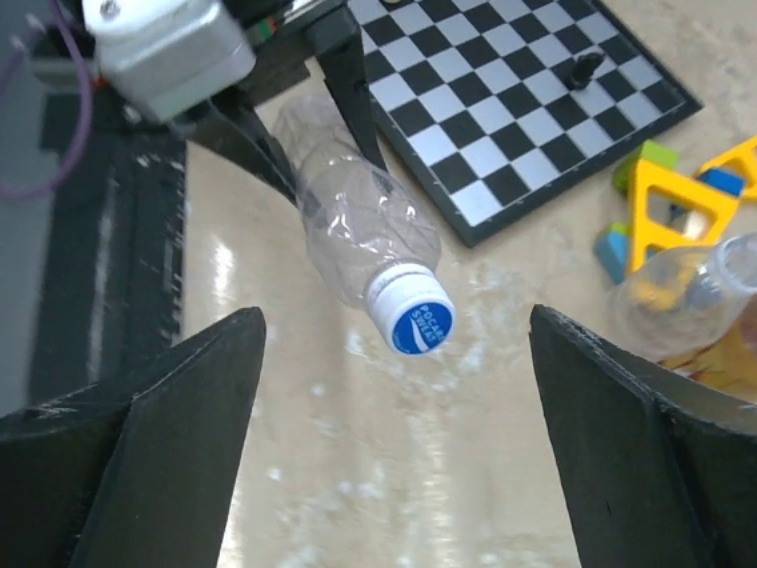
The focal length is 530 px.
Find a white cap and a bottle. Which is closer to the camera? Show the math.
White cap: pixel (409, 307), depth ≈ 19.3 cm
Bottle: pixel (373, 244), depth ≈ 22.2 cm
Comparison: 19.3 < 22.2
Answer: white cap
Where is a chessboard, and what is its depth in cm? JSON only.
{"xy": [472, 58], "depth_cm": 54.2}
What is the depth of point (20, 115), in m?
0.482
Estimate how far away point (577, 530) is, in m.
0.107
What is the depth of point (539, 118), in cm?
52.1
